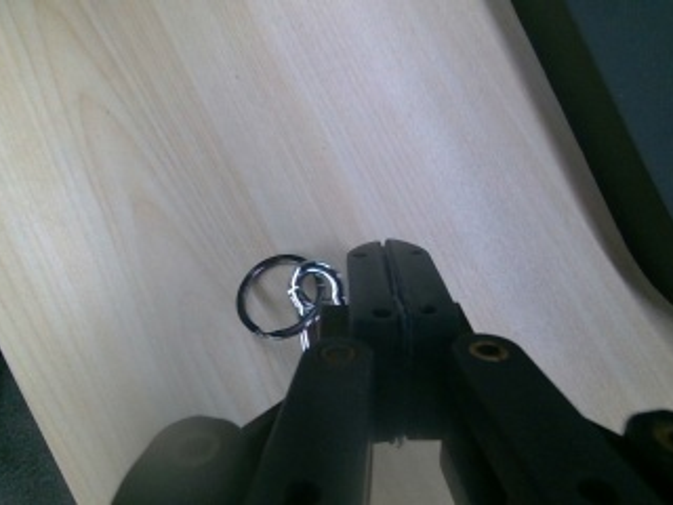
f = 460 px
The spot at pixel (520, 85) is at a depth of 15 centimeters.
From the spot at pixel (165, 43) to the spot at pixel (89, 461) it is 15 centimeters.
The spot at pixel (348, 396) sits 6 centimeters from the camera.
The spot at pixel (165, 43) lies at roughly 16 centimeters from the camera.
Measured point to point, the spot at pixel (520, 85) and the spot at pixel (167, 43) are 12 centimeters apart.
